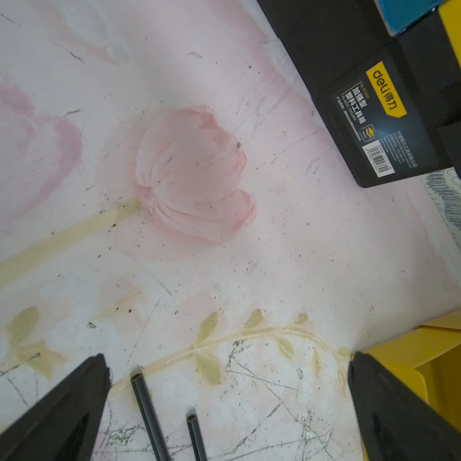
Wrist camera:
Q1. From where the fingers are now, what move reaches the white barcode sticker? Give all three directions.
A1. right 16.5 centimetres, up 2.6 centimetres and forward 23.7 centimetres

Q2. What's the along-axis gap between the gripper tips and the yellow tag?
A2. 22.3 centimetres

Q3. The yellow tag, left or right of the fingertips, and how much?
A3. right 14.6 centimetres

